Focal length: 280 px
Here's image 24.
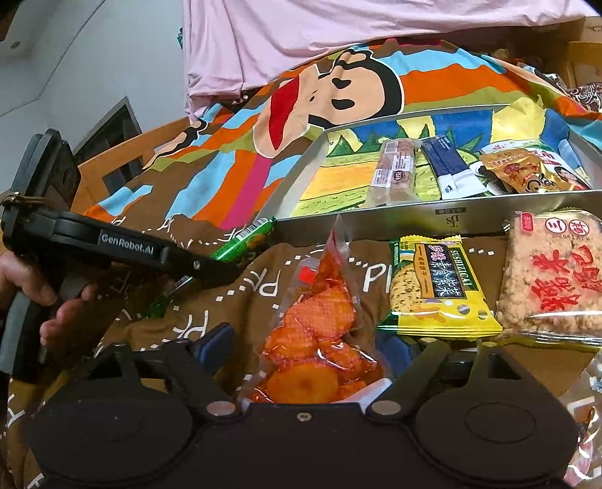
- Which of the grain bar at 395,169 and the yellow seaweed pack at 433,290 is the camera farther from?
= grain bar
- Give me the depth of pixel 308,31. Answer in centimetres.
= 59.3
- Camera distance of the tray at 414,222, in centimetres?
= 20.3
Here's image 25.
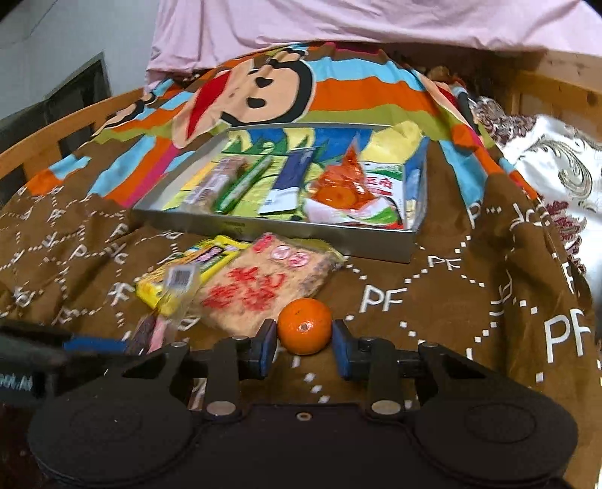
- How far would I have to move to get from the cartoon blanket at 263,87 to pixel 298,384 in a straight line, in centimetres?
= 59.6
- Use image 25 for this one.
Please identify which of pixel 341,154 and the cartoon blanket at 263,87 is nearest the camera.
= pixel 341,154
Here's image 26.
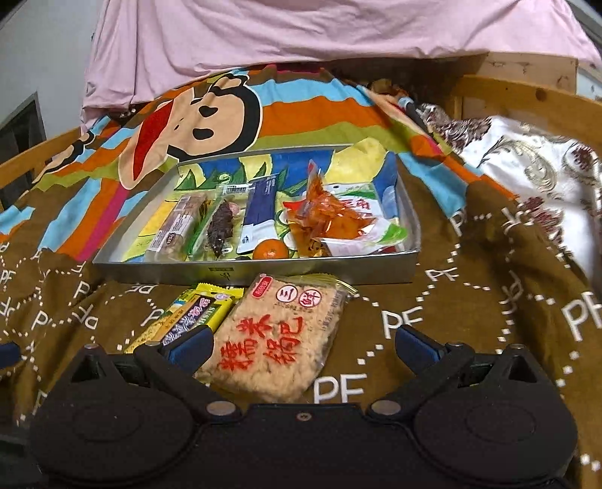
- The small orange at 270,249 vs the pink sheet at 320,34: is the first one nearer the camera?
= Yep
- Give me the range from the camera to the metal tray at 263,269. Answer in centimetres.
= 23.2
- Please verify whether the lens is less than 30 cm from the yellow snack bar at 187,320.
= Yep
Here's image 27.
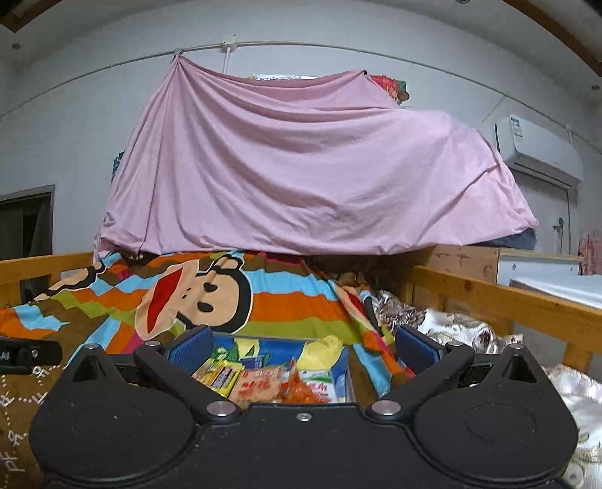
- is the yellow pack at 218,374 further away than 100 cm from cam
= Nope
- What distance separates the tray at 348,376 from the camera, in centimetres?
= 43.4
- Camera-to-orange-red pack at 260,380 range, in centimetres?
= 41.8
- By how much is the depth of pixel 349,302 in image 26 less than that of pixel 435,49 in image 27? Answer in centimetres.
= 97.1
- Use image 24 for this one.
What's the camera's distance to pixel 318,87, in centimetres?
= 50.3
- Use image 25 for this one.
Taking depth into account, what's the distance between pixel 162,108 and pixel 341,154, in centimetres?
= 51.9
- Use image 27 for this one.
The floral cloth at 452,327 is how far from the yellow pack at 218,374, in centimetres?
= 43.2
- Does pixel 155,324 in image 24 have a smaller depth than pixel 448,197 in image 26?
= Yep
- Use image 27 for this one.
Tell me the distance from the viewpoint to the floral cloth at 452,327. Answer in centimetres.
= 47.2
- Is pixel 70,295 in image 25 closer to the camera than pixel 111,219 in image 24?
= Yep
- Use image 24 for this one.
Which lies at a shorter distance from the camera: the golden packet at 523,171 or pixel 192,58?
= golden packet at 523,171
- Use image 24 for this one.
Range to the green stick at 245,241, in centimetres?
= 24.0
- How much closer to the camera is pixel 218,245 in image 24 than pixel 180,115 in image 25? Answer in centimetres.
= 21.7
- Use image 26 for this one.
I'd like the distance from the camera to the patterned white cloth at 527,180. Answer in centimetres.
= 24.3
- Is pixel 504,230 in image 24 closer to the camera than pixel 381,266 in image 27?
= Yep
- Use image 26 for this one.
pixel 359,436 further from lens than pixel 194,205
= Nope
